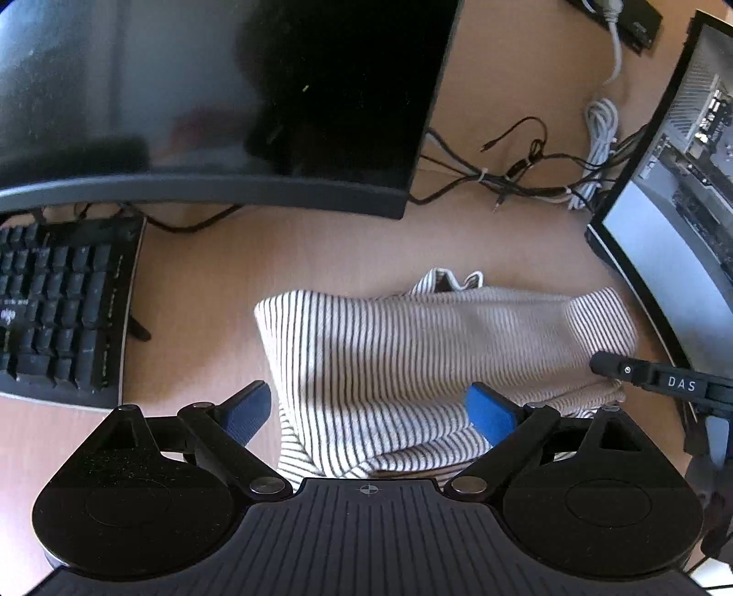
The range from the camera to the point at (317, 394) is 16.8 centimeters.
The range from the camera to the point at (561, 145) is 38.4 centimeters.
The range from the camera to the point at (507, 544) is 4.2 centimeters.
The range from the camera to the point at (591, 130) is 36.5 centimeters.
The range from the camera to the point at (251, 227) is 28.9 centimeters.
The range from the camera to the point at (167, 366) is 19.3 centimeters.
